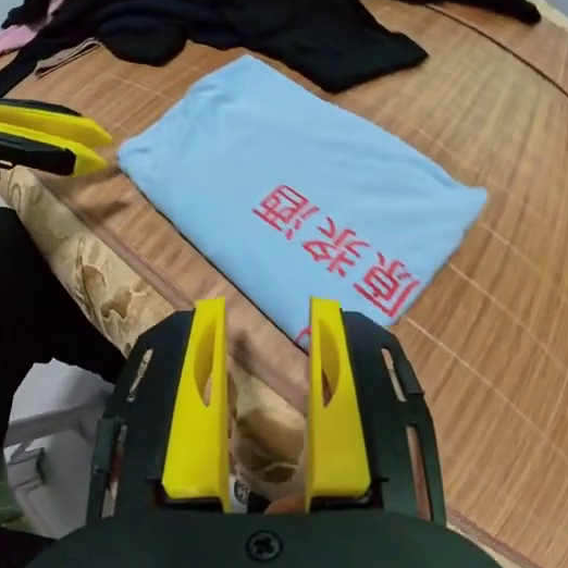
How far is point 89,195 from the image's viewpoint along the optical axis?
1.207 ft

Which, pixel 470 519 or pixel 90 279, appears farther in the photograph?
pixel 90 279

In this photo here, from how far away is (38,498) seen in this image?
2.490 ft

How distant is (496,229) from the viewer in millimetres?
348

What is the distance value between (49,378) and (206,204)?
1.214 metres

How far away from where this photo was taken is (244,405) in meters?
0.286

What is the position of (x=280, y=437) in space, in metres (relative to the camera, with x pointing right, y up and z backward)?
(-0.003, -0.153, -0.277)

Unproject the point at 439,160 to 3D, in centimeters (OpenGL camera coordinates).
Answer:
(22.2, 18.1, -38.8)

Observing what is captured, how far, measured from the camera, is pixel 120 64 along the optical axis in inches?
19.06

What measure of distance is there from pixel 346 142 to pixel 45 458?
1494 mm

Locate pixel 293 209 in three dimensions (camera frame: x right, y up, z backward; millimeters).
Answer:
(10, 82, -329)

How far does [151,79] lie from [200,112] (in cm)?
19.5

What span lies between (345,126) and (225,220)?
203mm

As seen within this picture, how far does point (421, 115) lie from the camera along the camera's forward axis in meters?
0.416

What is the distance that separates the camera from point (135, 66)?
0.476 m

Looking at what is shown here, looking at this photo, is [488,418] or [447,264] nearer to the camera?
[488,418]

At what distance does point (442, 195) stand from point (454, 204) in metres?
0.018

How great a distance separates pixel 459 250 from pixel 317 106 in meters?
0.266

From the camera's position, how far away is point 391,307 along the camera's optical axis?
11.39 inches

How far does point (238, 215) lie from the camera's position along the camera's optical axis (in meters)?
0.327

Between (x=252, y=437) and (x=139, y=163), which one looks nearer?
(x=252, y=437)
